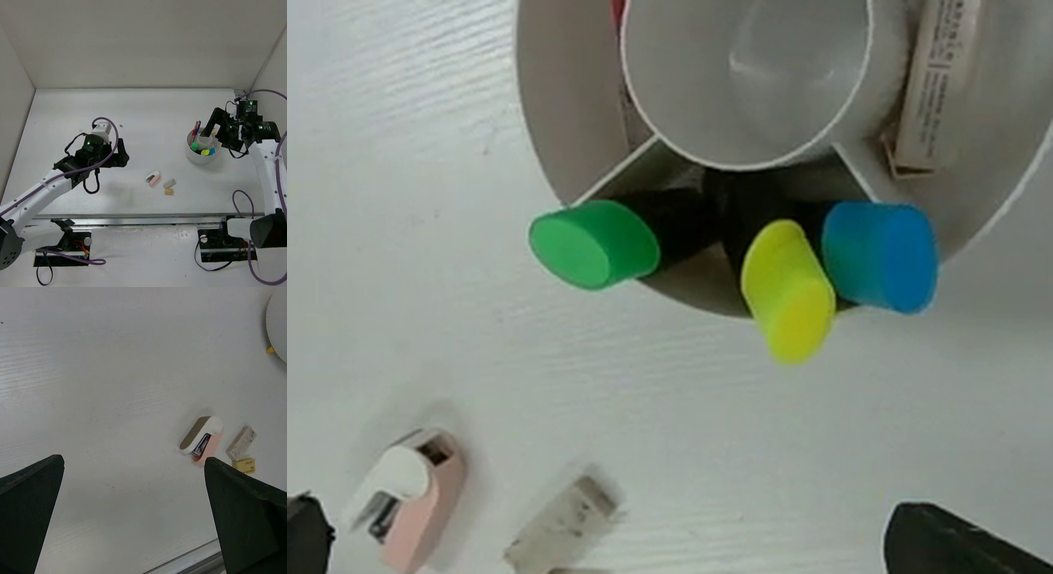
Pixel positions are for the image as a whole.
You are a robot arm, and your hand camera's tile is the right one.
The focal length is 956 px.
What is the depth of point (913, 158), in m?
0.273
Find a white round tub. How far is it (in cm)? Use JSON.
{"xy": [541, 54], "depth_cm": 27.5}
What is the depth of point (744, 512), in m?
0.381
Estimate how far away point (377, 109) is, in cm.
40.2
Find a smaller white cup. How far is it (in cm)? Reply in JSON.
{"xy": [769, 32], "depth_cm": 30.3}
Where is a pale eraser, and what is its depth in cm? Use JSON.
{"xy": [561, 529], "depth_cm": 40.5}
